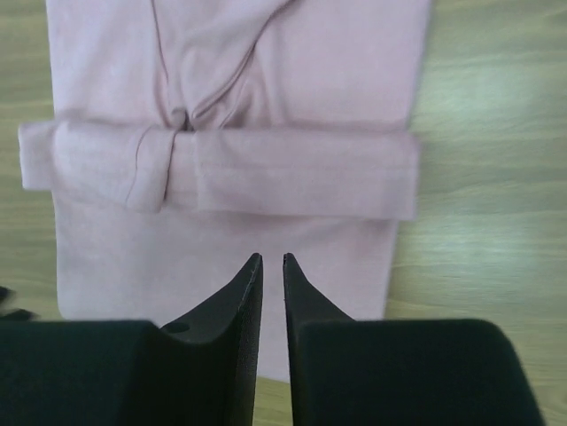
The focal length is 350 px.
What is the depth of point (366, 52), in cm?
18.6
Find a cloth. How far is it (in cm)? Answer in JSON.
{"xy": [177, 249], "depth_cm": 25.0}
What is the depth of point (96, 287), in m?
0.280
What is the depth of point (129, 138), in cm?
22.1
